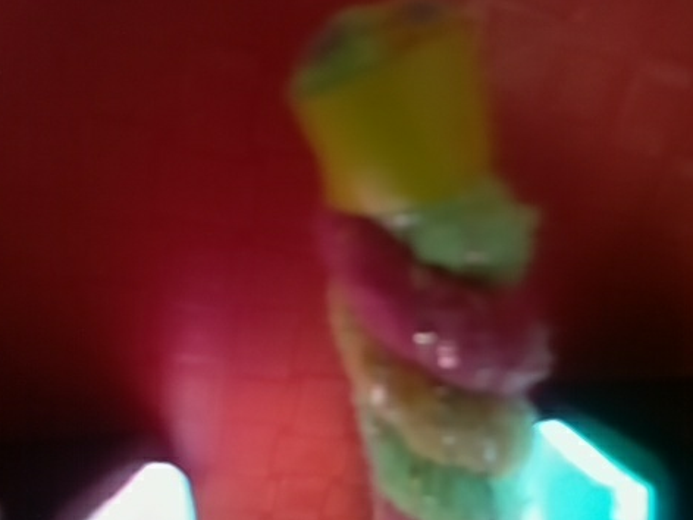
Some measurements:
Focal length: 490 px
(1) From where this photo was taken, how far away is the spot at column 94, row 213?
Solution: The depth is 6.3 centimeters.
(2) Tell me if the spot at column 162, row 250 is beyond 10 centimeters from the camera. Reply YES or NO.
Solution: NO
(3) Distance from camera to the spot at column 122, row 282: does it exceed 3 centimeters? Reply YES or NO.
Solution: YES
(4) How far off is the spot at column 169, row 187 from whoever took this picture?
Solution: Estimated at 6.3 centimeters.
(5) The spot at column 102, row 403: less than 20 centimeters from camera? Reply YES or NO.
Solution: YES
